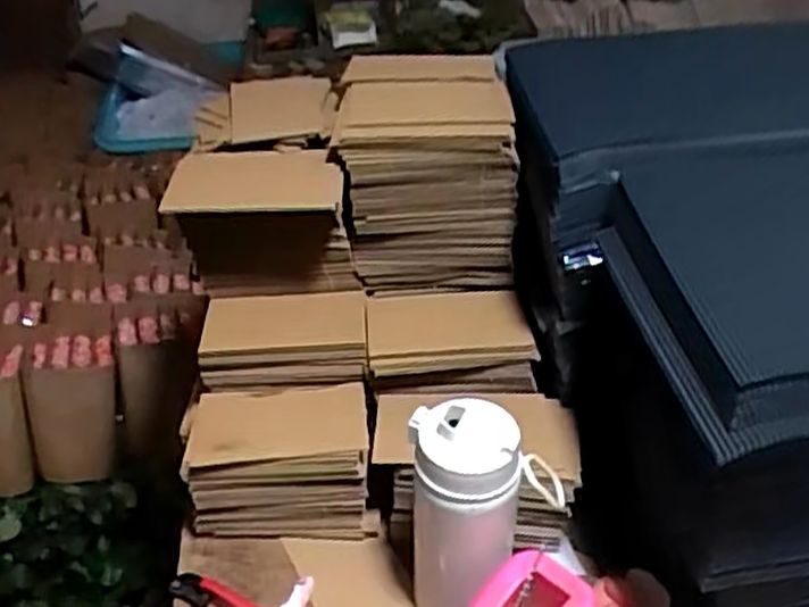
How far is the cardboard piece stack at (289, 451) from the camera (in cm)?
70.6
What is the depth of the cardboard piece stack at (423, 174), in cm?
76.8
